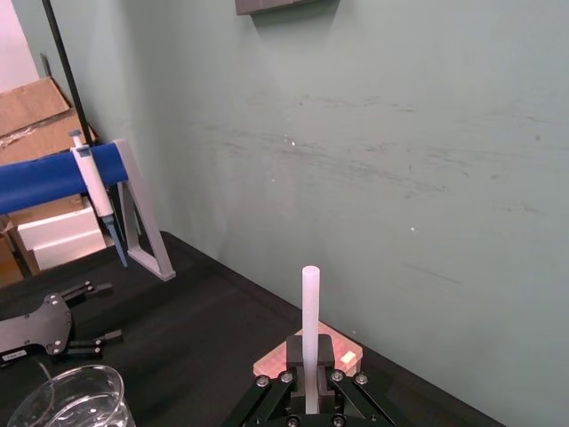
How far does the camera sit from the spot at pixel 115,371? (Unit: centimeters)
About 34.4 cm from the camera.
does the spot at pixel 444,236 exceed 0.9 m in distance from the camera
No
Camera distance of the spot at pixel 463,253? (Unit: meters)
It's roughly 0.650 m from the lens.
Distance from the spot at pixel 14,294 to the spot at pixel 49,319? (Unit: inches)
Roughly 15.1 in.
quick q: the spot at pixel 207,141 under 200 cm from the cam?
Yes
